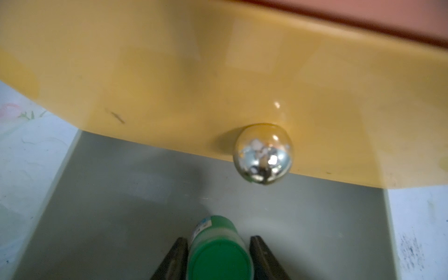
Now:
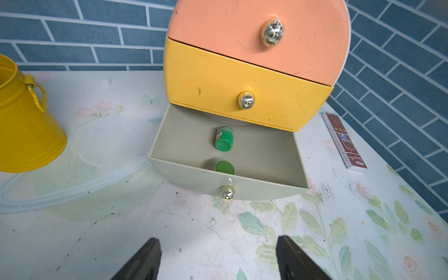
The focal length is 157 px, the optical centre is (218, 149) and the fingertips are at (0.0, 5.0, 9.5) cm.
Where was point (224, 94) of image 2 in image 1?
[195, 131]
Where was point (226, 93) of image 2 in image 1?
[201, 129]
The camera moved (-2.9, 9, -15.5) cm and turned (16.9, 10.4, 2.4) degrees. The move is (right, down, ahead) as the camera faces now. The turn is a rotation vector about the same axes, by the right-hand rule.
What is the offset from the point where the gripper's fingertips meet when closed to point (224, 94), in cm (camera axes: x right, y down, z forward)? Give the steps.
Match in image 1: (195, 131)
Lens distortion: small
With the camera's turn undone = (195, 131) rotated by (-16.9, -10.4, -2.4) degrees = (164, 180)
Shift in y = 180 - 94 = 86 px
Pixels from centre = 180 - 149 = 31 px
Depth = (focal length * move down - pixels from centre * move ahead) / shift = (157 * 9 - 31 * (-15.5)) / 86 = (1413 - (-480.5)) / 86 = 1893.5 / 86 = 22.0 cm
Right of the camera: about 0.8 cm
Down from the camera: about -7.2 cm
From the fingertips = (right, down, depth) - fingertips = (0.8, -7.2, 22.0) - (0.0, 5.0, 9.5) = (0.8, -12.2, 12.5) cm
Would the fingertips close on that exact spot? no
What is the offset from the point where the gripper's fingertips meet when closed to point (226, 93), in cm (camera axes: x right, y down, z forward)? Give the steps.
Match in image 1: (201, 129)
Lens distortion: small
With the camera's turn undone = (201, 129) rotated by (-16.9, -10.4, -2.4) degrees = (171, 177)
Shift in y = 177 - 93 = 84 px
Pixels from centre = 177 - 149 = 28 px
Depth = (focal length * move down - pixels from centre * move ahead) / shift = (157 * 9 - 28 * (-15.5)) / 84 = (1413 - (-434)) / 84 = 1847 / 84 = 22.0 cm
Right of the camera: about 1.1 cm
Down from the camera: about -7.4 cm
From the fingertips = (right, down, depth) - fingertips = (1.1, -7.4, 22.0) - (0.0, 5.0, 9.5) = (1.1, -12.4, 12.5) cm
Would the fingertips close on that exact spot? no
